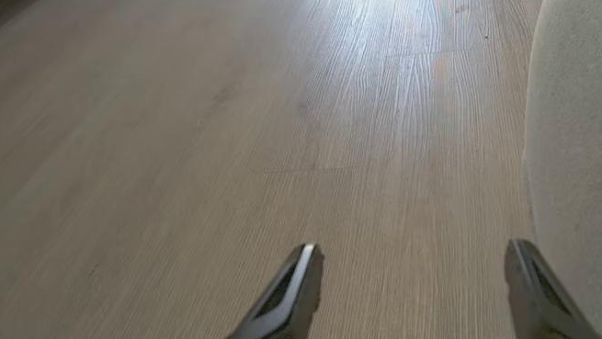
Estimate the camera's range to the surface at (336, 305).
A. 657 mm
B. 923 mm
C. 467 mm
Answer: C.
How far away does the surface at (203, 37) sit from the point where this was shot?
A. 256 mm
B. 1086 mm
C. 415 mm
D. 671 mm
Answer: B.
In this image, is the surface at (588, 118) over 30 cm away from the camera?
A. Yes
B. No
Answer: B.
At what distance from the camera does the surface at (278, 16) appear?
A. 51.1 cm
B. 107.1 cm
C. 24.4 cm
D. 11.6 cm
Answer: B.
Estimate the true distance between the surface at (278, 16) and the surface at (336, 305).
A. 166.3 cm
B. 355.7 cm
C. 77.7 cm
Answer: C.
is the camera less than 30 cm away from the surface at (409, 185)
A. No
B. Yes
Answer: A.
